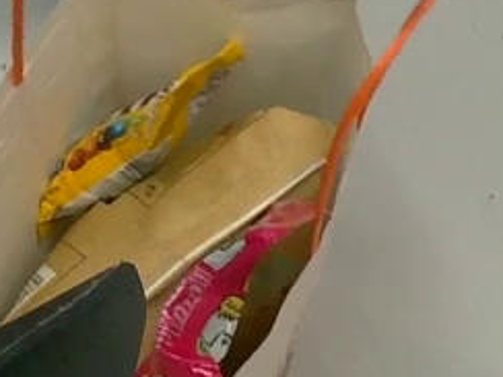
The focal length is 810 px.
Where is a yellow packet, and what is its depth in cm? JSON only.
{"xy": [128, 147], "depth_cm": 36.0}
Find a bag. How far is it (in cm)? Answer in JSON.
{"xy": [124, 33], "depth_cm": 37.9}
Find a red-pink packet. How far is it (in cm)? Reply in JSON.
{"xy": [200, 312], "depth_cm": 28.4}
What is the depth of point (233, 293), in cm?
28.8
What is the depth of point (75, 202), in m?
0.370
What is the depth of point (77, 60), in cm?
36.8
